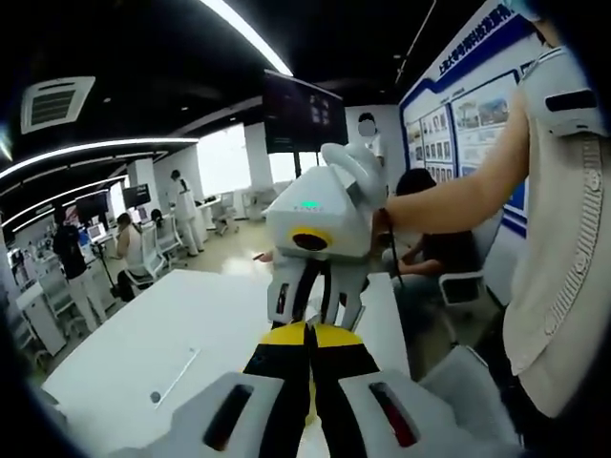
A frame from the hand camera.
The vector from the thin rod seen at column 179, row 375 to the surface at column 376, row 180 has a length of 0.6m.
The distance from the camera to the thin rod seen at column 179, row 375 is 0.4m.
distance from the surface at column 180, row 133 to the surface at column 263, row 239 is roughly 3.6m
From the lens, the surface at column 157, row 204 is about 5.3m away.
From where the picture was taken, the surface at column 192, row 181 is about 5.2m away.
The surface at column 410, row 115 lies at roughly 3.2m from the camera.
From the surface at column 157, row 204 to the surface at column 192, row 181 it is 1.7m.
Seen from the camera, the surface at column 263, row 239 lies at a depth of 3.7m.
